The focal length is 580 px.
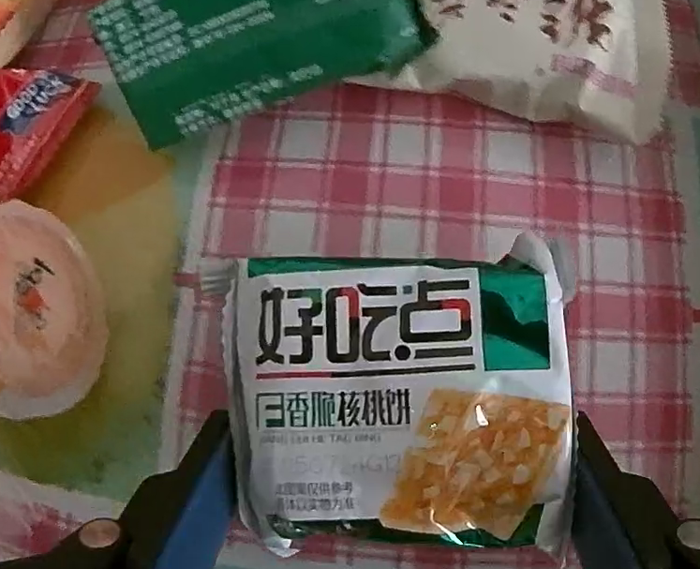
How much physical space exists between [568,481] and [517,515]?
0.011 metres

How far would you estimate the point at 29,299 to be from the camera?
0.111 meters

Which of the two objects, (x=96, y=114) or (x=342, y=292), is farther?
(x=96, y=114)

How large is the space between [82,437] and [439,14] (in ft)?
0.444

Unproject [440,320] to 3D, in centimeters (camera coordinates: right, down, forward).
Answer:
(1.5, 0.6, 9.8)

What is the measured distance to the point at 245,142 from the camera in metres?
0.142

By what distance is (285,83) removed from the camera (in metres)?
0.121

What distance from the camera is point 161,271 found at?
0.443 ft

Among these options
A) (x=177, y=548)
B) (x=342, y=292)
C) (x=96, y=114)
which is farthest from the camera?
(x=96, y=114)

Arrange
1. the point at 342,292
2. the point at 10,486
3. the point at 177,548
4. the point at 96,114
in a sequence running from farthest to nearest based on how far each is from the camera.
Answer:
the point at 96,114 > the point at 10,486 > the point at 342,292 > the point at 177,548

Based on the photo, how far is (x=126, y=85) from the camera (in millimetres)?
119

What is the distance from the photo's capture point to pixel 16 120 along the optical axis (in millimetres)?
134

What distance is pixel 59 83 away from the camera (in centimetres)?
14.1

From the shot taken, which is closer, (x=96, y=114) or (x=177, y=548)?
(x=177, y=548)

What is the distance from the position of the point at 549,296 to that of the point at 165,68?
93 mm

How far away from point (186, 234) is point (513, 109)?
8.5cm

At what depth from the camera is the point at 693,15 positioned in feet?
0.470

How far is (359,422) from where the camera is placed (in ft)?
0.313

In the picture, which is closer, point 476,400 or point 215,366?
point 476,400

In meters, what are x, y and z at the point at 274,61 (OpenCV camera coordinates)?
(-0.017, -0.048, 0.118)

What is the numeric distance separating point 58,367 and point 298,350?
5.6cm

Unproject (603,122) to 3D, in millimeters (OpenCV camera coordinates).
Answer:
(57, -37, 119)

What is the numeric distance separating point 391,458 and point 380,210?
0.203 ft
